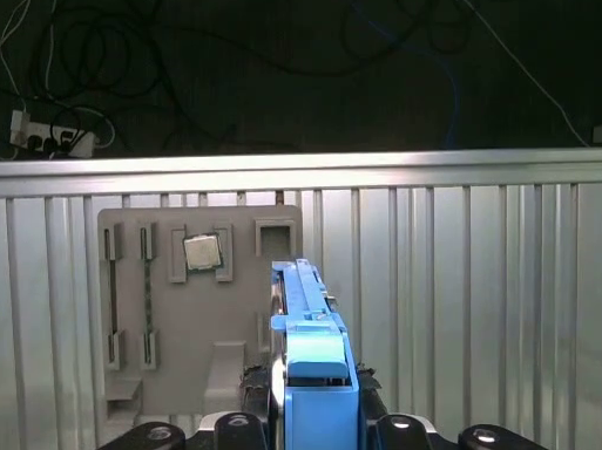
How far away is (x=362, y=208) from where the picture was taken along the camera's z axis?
49.2 cm

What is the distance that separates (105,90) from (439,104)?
94.7 centimetres

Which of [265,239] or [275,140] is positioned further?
[275,140]

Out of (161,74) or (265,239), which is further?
(161,74)

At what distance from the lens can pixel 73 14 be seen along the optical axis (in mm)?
1228

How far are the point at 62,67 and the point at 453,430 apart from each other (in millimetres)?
1279

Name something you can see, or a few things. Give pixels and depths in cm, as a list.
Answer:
- disk [313, 332]: 14.5 cm
- ribbed metal table [462, 278]: 50.9 cm
- grey parts tray [194, 327]: 47.4 cm

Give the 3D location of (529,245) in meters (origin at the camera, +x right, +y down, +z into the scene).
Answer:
(0.247, 0.022, 0.514)

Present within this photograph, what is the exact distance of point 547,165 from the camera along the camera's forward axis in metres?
0.507

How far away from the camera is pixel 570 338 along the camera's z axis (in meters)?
0.526

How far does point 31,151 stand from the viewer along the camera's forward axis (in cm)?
120.9

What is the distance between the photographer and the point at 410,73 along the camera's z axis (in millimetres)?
1330

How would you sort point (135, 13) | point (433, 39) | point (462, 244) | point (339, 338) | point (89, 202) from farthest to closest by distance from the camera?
point (433, 39) > point (135, 13) > point (462, 244) > point (89, 202) > point (339, 338)

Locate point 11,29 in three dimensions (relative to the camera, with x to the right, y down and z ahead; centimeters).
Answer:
(-80.3, -54.2, 121.9)

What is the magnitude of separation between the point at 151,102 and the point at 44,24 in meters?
0.368

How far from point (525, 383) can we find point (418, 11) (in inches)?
43.93

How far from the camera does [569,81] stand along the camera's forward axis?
54.08 inches

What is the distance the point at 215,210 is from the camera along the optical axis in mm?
469
